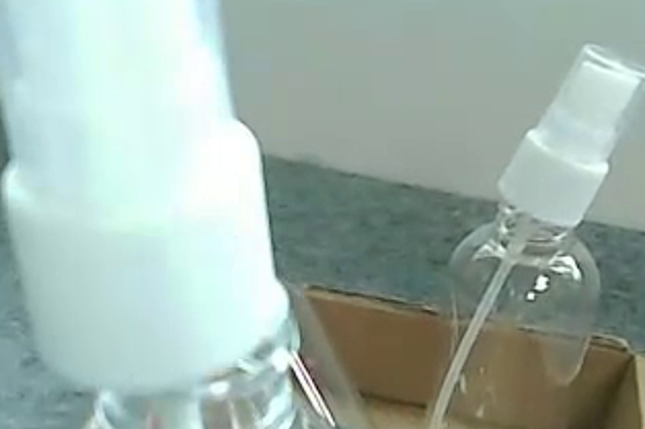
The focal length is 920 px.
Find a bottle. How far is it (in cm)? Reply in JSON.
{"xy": [522, 274], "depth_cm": 24.7}
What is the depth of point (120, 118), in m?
0.080
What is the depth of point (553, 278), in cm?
24.5
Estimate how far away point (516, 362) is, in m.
0.258
